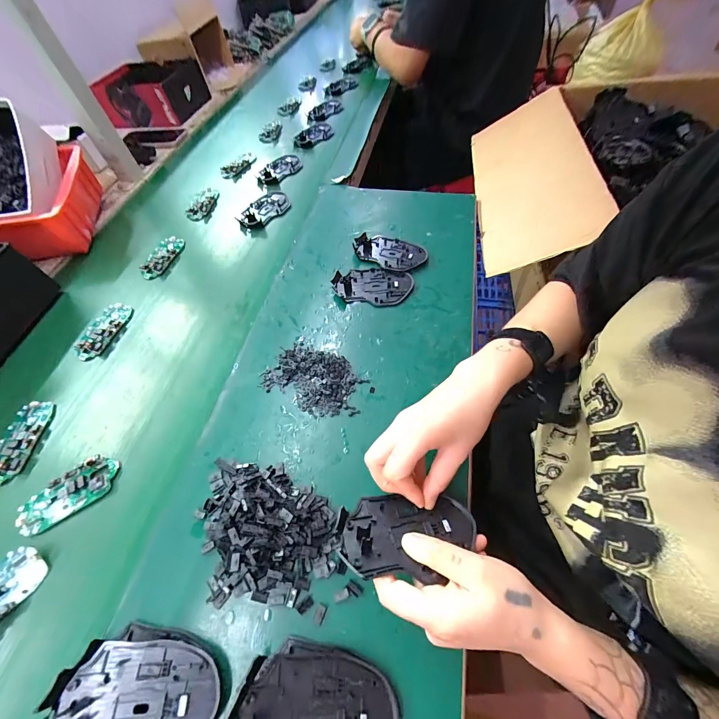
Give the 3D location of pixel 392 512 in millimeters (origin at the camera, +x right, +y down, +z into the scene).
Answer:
(29, 136, 282)

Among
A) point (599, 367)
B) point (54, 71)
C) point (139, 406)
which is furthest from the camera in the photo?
point (54, 71)

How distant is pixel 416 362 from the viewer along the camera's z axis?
410 millimetres

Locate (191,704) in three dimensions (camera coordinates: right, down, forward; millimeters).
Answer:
(-126, 257, 238)

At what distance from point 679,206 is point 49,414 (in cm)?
66.9

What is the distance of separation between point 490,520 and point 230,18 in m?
1.769

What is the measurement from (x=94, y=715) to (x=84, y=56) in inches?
69.39

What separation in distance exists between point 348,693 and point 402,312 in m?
0.389

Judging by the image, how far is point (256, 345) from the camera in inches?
16.66

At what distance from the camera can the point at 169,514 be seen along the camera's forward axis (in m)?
0.332

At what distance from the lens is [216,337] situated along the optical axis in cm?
44.9

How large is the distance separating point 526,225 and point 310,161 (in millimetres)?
603

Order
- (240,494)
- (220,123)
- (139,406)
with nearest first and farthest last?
(240,494) → (139,406) → (220,123)

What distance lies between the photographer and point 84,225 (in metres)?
0.573

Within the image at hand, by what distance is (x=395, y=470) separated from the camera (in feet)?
0.864

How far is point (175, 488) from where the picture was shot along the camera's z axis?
0.347 meters

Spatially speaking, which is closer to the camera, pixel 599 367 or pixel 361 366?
pixel 599 367

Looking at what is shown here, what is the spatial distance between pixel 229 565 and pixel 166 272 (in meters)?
0.467

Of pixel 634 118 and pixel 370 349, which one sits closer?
pixel 370 349

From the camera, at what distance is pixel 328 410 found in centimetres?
37.3

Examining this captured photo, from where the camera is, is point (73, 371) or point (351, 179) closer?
point (73, 371)

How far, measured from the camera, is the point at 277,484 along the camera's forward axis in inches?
12.74

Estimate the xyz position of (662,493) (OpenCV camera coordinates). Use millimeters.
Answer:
(201, 89, 211)
